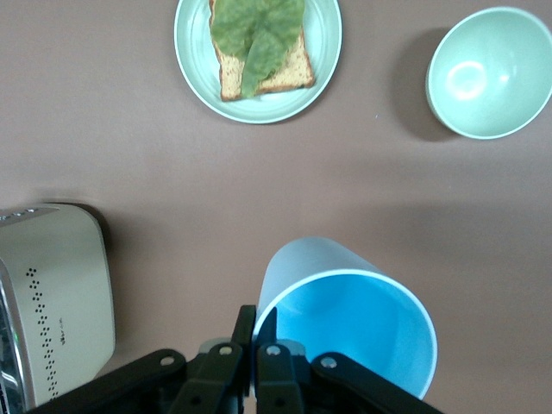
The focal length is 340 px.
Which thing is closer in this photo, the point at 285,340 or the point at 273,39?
the point at 285,340

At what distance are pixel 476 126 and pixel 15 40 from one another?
1.922ft

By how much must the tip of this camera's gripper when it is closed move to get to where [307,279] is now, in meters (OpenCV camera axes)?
(0.022, -0.035, -0.033)

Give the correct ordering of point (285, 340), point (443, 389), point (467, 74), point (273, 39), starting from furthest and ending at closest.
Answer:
point (443, 389) → point (467, 74) → point (273, 39) → point (285, 340)

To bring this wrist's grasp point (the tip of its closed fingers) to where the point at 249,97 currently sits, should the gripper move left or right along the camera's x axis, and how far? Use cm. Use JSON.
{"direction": "left", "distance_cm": 2.4}

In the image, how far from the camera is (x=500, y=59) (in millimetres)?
388

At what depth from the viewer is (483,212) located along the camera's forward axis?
0.443 meters

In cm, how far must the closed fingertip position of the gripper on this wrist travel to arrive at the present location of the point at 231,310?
34.1

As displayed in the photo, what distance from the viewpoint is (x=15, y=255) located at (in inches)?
12.67

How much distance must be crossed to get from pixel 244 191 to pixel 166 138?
12.5 cm

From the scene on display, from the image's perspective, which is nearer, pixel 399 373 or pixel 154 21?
pixel 399 373

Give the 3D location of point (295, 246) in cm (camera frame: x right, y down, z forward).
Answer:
(1.1, 2.3, 21.3)

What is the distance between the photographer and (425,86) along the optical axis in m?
0.379

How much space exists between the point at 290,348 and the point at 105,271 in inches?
16.35

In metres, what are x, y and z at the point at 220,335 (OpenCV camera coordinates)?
(-0.087, 0.186, 0.499)

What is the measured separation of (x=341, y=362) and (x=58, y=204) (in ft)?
1.511

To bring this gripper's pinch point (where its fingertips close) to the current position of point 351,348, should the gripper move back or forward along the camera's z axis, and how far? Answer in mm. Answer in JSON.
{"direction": "forward", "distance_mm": 25}

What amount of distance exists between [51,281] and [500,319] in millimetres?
579

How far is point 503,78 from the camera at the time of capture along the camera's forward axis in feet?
1.289

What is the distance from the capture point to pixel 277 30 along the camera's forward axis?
1.245 ft

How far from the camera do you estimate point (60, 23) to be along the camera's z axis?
0.420 meters

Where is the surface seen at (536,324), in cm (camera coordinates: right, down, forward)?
(36.7, 16.2, 47.1)

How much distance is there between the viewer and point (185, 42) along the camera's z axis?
0.403m

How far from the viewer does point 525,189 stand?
0.434m

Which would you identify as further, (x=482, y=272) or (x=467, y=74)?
(x=482, y=272)

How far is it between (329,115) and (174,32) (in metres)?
0.211

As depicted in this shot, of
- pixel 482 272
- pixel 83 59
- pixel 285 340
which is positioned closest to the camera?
pixel 285 340
